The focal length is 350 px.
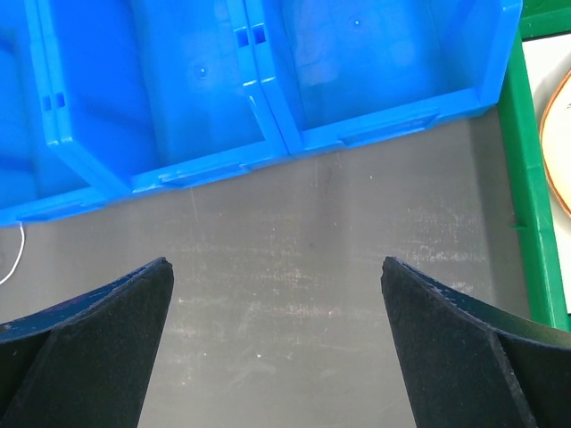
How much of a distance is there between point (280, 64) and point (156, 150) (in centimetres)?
16.7

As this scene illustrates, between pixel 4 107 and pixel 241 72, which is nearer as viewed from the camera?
pixel 241 72

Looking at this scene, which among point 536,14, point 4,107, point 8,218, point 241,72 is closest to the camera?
point 241,72

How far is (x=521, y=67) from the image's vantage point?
0.760 feet

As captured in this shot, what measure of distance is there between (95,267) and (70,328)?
1.081 ft

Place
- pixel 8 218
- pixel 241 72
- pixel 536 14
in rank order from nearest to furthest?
pixel 241 72, pixel 536 14, pixel 8 218

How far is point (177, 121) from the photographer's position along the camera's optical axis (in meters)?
0.35

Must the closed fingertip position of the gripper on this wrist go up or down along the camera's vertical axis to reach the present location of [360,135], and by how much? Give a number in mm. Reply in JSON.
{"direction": "up", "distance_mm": 83}

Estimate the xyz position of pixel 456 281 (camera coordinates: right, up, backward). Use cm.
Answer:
(14.6, -5.5, -29.7)

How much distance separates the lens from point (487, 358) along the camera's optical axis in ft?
0.24

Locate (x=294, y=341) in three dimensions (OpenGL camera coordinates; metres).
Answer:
(0.009, -0.115, -0.325)

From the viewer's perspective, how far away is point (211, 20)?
34.1 cm

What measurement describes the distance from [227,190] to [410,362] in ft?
0.84

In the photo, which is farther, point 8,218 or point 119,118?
point 8,218

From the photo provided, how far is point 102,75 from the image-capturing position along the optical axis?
289 mm

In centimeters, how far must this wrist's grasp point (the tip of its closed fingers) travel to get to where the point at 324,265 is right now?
17.7

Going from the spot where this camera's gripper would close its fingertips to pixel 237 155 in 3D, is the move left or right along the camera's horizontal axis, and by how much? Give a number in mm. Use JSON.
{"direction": "left", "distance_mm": 34}

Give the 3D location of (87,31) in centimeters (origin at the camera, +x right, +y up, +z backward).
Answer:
(-16.2, 15.3, -28.4)

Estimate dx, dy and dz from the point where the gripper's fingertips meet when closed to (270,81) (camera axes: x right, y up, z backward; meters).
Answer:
(-0.005, 0.105, -0.068)

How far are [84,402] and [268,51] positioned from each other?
0.20 m

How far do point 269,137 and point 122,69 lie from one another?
0.17m

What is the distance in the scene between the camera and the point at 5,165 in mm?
351

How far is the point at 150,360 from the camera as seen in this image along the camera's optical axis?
0.12 m

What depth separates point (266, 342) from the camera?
1.084 feet

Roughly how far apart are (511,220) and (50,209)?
40.4cm

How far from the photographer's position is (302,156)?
295mm
